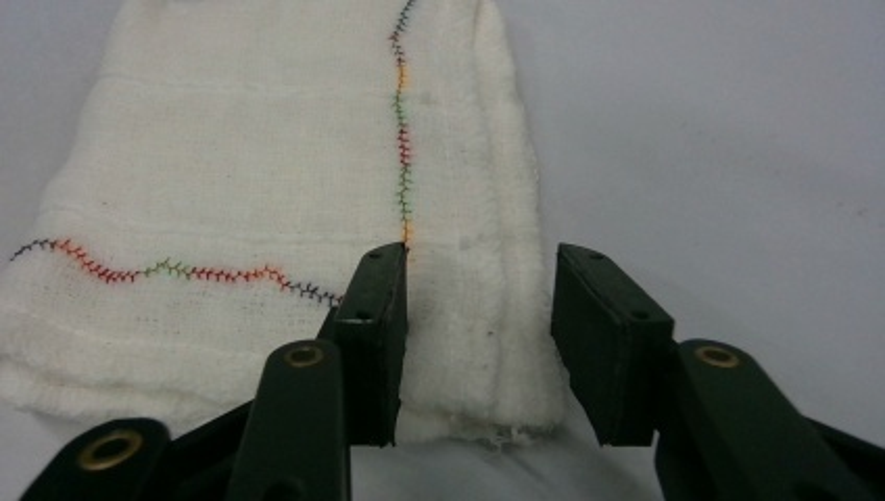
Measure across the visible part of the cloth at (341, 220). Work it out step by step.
True span ≈ 12.9 cm
Opposite edges: (38, 220), (537, 220)
Span in the image = 537 - 38 = 499 px
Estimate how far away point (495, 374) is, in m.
0.09
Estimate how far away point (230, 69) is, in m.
0.15
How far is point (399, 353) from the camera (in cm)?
8.2
